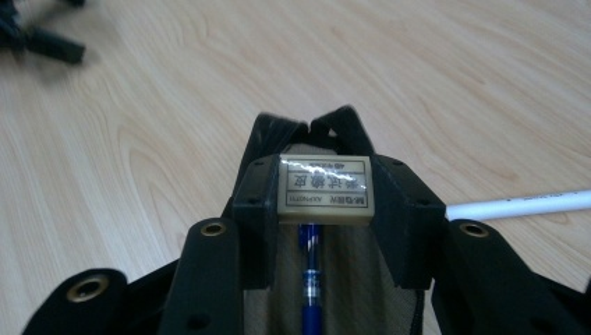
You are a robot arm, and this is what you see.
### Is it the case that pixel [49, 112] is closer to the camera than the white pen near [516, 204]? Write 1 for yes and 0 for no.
0

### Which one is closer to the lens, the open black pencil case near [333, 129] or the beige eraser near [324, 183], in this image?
beige eraser

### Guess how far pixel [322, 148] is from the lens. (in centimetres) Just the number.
20.0

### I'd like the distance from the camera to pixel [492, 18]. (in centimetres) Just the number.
30.9

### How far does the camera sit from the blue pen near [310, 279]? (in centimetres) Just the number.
18.5

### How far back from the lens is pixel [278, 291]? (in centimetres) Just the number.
19.2

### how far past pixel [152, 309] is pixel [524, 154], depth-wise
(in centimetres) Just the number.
17.4

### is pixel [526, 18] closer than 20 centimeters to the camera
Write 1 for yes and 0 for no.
0

